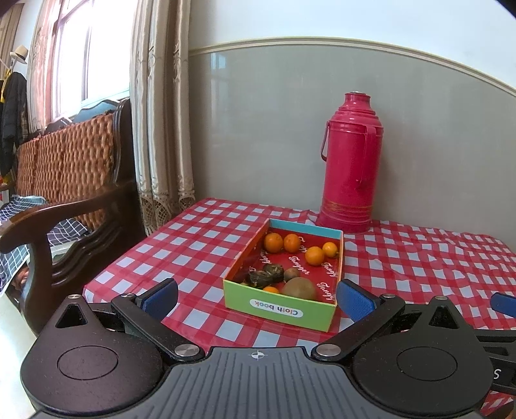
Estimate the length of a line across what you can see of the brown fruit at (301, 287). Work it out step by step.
Physical span: about 4.8 cm
Opposite edges: (285, 284), (316, 290)
Span in pixels = sqrt((316 - 285)^2 + (290 - 284)^2) = 32 px
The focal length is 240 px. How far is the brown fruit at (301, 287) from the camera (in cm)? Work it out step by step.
Distance = focal length * physical span / span in pixels = 240 * 4.8 / 32 = 36.0 cm
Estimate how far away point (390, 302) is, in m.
0.09
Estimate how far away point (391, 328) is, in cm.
8.1
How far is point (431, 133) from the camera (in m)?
0.55
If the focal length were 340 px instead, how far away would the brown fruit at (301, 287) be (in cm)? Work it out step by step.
Distance = focal length * physical span / span in pixels = 340 * 4.8 / 32 = 51.0 cm
